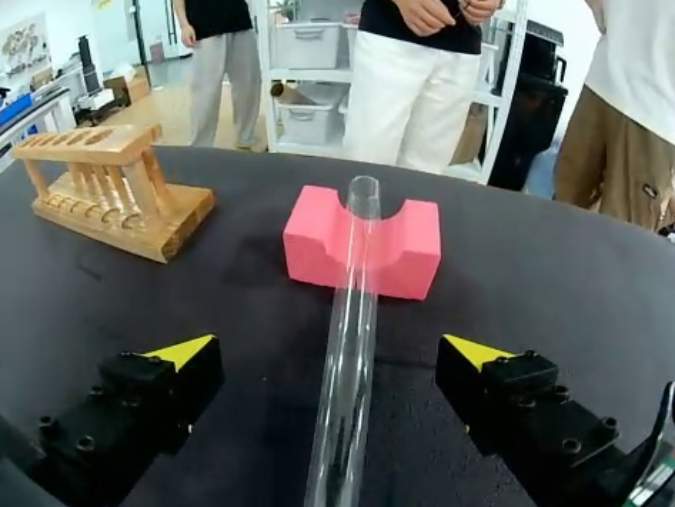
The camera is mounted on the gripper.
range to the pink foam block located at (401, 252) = 5.7 inches.
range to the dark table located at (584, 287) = 6.7 inches.
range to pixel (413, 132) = 32.9 inches.
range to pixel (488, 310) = 6.4 inches.
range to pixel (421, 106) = 30.0 inches.
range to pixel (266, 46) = 44.0 inches.
